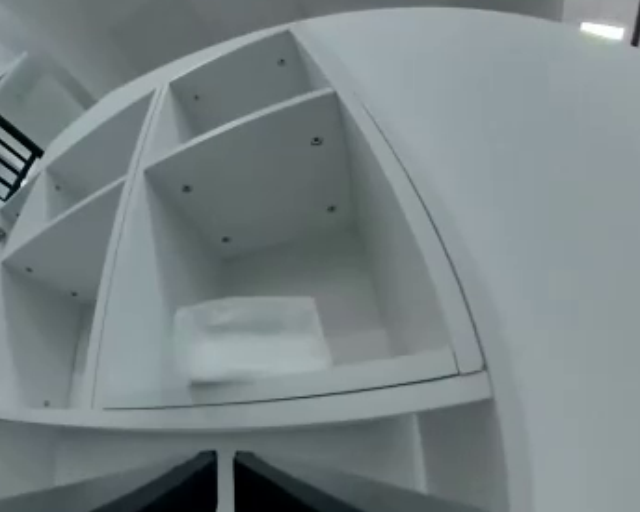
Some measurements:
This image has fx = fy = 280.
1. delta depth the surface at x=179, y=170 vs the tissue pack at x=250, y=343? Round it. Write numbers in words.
eighteen centimetres
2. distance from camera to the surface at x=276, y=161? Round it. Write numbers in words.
thirty-nine centimetres
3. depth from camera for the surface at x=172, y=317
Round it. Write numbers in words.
thirty-one centimetres
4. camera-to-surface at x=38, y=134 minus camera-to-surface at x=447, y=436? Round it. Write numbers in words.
two hundred sixty-three centimetres
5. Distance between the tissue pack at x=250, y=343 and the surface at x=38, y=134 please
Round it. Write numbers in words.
five hundred twenty-five centimetres
